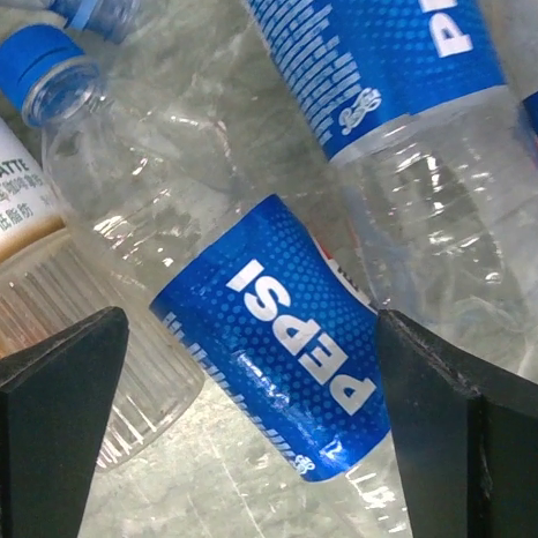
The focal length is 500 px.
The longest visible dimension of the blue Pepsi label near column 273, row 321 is 75 mm.
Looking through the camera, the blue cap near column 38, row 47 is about 162 mm away.
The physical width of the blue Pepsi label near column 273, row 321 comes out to 51 mm.
